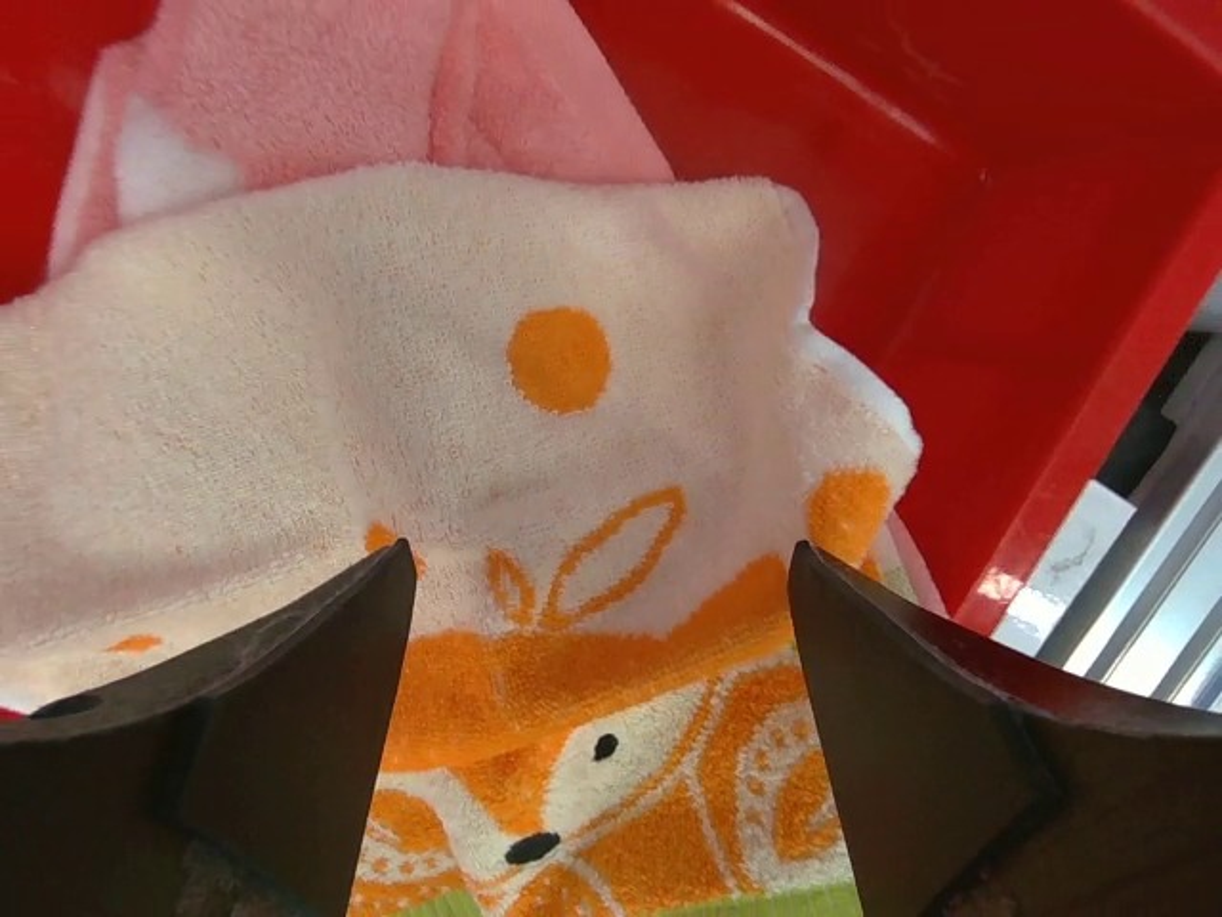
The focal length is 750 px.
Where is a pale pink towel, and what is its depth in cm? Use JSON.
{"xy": [306, 94], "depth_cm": 15.4}
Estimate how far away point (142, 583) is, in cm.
17.5
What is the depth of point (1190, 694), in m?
0.274
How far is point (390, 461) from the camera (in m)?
0.166
